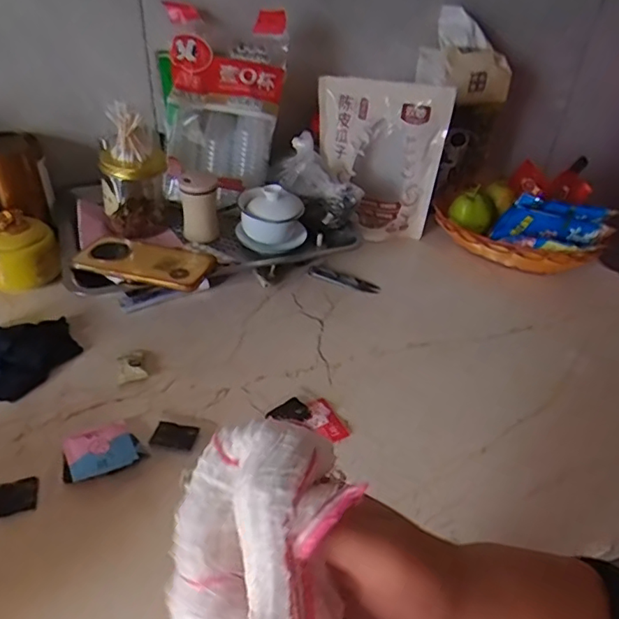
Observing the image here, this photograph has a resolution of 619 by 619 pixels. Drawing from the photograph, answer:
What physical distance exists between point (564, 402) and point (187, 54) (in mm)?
651

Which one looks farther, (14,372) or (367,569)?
(14,372)

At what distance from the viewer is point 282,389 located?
611mm

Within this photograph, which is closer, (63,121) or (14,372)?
(14,372)

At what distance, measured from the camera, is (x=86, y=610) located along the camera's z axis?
0.413m

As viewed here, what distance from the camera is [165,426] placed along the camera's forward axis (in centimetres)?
55.2

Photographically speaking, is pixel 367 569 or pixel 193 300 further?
pixel 193 300

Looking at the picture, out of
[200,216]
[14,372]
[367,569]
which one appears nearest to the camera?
[367,569]

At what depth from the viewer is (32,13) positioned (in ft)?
2.263

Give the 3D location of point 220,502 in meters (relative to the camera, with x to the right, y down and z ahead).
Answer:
(-0.036, 0.077, 0.219)

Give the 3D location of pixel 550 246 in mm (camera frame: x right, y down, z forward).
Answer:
(328, -85, 745)

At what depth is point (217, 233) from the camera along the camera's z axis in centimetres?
76.1

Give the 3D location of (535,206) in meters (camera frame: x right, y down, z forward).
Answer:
(0.298, -0.136, 0.720)

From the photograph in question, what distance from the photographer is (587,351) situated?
70.4 centimetres

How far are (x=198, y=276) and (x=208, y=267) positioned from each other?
2.0cm

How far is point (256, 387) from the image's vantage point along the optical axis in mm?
613

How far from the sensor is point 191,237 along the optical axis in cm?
76.9

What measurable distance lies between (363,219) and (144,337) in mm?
397

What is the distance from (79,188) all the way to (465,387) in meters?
0.607

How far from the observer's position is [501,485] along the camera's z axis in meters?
0.531

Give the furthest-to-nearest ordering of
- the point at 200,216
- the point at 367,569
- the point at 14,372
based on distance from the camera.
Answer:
the point at 200,216 > the point at 14,372 > the point at 367,569

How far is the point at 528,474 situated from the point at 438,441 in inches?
3.63

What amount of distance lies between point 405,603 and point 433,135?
2.319 ft
